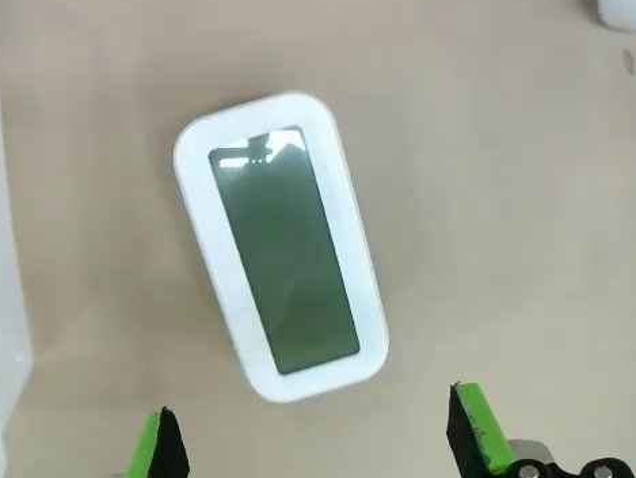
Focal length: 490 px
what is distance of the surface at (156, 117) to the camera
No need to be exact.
23 centimeters, roughly.
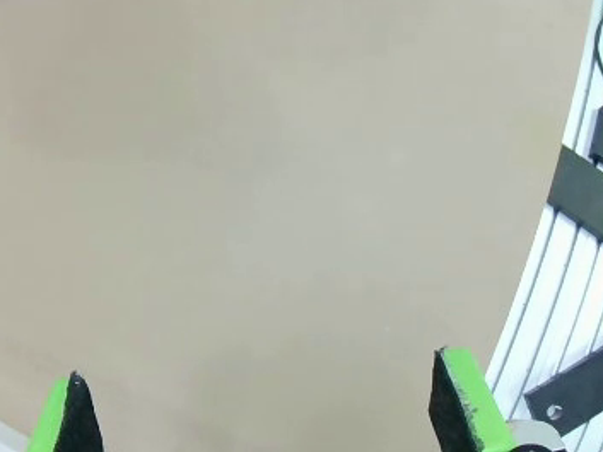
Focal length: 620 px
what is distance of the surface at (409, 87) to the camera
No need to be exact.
47 centimeters, roughly.
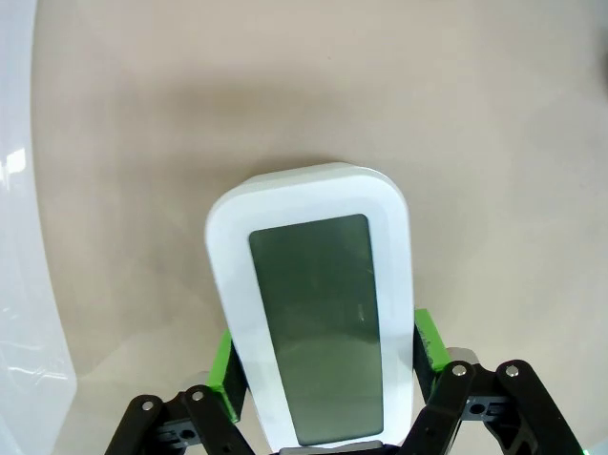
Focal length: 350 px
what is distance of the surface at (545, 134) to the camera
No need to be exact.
15 centimeters, roughly.
